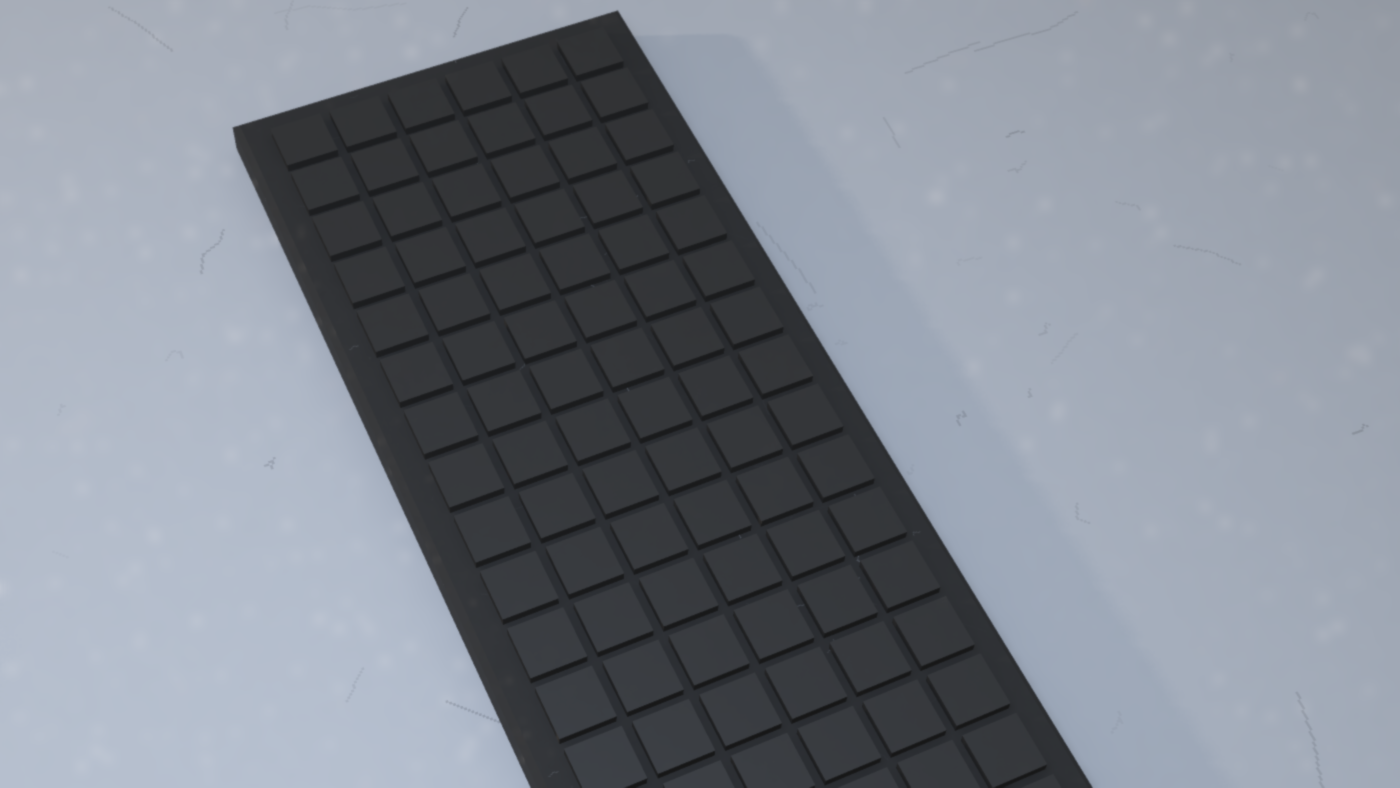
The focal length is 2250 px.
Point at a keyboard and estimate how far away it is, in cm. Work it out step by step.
Position in the image: (631, 440)
Endpoints: (440, 592), (828, 356)
Size in the image = sqrt((828 - 440)^2 + (592 - 356)^2) = 454 px
Real size ≈ 13.3 cm
Depth = focal length * real size / size in the image = 2250 * 13.3 / 454 = 65.9 cm
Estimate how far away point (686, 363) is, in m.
0.643
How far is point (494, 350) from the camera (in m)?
0.641
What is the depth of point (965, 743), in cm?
57.7
